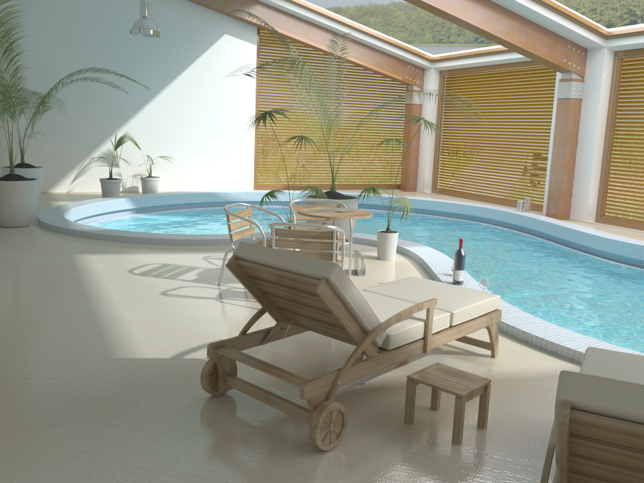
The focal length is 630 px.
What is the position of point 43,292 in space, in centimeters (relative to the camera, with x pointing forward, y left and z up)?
(539, 240, -44)

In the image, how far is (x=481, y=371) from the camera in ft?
13.2

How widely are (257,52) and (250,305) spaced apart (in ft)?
33.5

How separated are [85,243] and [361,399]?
518 cm

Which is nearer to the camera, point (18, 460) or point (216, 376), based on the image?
point (18, 460)

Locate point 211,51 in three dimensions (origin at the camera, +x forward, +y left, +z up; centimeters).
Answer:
(1358, 240, 412)

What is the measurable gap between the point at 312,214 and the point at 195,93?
889 centimetres

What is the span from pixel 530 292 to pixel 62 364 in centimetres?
517

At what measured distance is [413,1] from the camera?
31.9ft

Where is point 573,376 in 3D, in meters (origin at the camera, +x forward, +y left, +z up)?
(1.67, -0.66, -0.36)

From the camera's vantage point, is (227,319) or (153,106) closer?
(227,319)

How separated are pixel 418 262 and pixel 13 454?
204 inches

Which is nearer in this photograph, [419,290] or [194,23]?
[419,290]

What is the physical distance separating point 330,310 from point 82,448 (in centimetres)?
129

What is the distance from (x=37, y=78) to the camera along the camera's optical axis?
40.1 ft

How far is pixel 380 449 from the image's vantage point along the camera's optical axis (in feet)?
9.73

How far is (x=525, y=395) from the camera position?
12.0 feet

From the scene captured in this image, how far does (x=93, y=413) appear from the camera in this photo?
3.20 metres

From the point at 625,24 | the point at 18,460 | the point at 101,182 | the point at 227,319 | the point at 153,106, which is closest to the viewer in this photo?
the point at 18,460

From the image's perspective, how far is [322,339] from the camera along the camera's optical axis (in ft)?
14.7

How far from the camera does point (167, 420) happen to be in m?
3.16

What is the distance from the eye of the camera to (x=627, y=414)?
158 centimetres

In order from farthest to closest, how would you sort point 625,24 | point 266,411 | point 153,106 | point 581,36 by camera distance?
point 625,24 → point 153,106 → point 581,36 → point 266,411
